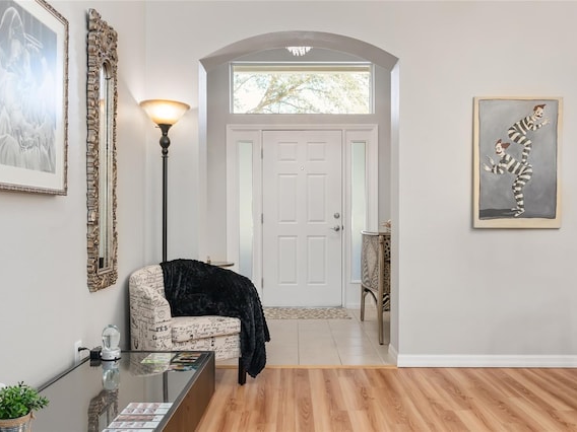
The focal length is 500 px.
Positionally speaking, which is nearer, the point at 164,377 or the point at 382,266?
the point at 164,377

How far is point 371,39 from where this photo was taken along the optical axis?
344 cm

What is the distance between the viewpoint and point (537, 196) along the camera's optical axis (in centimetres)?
335

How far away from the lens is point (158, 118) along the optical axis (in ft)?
10.6

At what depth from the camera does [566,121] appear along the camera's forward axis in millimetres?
3383

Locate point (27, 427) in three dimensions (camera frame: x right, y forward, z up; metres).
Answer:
(-0.81, 1.56, -0.66)

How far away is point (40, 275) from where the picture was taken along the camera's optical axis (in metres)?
2.07

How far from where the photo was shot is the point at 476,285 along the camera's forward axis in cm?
340

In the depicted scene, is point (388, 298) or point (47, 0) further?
point (388, 298)

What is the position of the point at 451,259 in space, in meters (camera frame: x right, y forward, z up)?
(1.12, 3.40, -0.30)

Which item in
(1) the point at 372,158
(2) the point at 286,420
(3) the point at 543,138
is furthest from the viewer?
(1) the point at 372,158

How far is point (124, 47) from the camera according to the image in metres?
3.07

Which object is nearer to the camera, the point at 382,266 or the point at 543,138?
the point at 543,138

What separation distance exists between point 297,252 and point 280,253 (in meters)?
0.18

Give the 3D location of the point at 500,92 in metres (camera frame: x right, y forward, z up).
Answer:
(1.45, 3.39, 0.85)

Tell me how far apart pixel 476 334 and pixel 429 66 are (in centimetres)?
187

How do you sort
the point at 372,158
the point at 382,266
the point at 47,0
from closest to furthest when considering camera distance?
the point at 47,0 → the point at 382,266 → the point at 372,158

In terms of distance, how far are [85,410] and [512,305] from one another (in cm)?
276

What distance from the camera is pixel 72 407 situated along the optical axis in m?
1.90

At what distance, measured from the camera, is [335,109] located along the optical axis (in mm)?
5480

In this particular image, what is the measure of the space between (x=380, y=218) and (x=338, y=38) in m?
2.41

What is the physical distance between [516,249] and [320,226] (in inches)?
96.5

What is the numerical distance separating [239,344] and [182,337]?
353 millimetres
